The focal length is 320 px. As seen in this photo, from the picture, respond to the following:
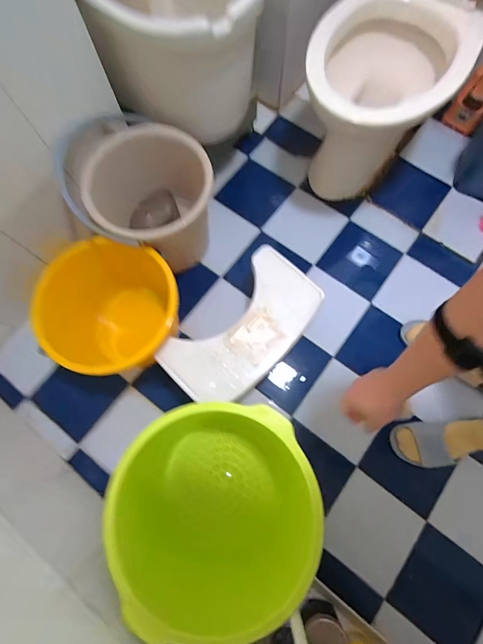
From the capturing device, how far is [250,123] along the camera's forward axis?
3.480ft

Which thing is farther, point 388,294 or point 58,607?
point 388,294

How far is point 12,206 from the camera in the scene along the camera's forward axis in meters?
0.720

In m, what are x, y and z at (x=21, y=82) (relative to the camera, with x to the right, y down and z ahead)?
(-0.402, -0.438, 0.581)

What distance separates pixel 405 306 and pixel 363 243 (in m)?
0.243

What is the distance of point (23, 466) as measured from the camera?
2.391ft

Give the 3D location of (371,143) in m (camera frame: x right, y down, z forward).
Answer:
(0.463, -0.637, 1.135)

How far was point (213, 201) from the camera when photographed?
1.030 metres

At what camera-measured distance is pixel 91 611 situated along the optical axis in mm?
512

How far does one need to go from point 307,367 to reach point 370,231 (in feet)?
1.623

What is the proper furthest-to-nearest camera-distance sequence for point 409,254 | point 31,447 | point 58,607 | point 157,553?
point 409,254
point 31,447
point 157,553
point 58,607

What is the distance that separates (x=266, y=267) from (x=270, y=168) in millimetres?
514

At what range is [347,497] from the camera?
2.634 feet

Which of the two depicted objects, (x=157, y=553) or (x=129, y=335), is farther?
(x=129, y=335)

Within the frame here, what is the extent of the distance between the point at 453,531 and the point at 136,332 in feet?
3.859

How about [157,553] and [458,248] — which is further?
[458,248]

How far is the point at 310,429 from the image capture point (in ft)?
2.777

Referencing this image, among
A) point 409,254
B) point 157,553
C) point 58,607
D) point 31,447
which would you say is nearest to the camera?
point 58,607

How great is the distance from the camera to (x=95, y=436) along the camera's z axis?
85.5cm

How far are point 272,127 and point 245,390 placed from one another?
91.2cm

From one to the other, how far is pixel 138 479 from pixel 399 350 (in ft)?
2.480

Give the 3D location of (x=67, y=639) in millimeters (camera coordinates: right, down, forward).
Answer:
(-254, 462, 465)

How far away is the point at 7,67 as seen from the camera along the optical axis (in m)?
0.555
